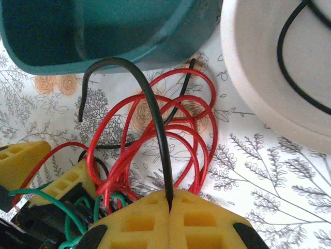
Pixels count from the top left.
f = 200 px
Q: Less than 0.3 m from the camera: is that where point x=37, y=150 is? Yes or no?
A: Yes.
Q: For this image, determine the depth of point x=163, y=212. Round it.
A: About 0.07 m.
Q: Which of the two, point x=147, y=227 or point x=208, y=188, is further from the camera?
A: Point x=208, y=188.
